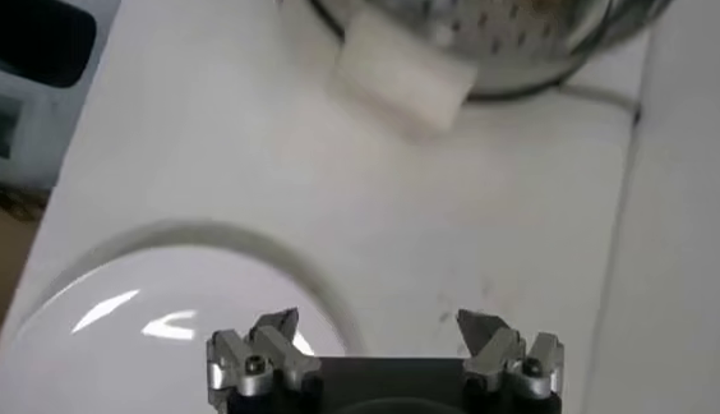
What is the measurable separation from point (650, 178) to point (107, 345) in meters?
0.608

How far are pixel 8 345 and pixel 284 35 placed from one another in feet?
1.284

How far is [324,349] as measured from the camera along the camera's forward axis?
1.354 feet

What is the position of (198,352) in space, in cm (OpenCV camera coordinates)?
(-15.6, 14.0, 39.9)

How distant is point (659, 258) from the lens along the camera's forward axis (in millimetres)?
448

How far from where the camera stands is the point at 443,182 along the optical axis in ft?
1.527

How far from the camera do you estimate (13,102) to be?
83.4 centimetres

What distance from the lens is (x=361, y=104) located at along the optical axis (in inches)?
17.89

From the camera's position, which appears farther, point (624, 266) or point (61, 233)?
point (624, 266)

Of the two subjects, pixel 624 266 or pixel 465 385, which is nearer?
pixel 465 385

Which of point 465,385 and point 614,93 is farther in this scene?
point 614,93

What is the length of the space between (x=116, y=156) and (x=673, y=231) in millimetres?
575

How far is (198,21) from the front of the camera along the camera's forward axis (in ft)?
1.412

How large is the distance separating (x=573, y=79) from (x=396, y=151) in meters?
0.247

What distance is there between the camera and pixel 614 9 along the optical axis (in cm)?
29.5

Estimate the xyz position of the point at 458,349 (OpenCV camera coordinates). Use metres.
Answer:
(0.109, 0.156, 0.453)

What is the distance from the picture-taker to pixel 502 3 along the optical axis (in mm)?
331
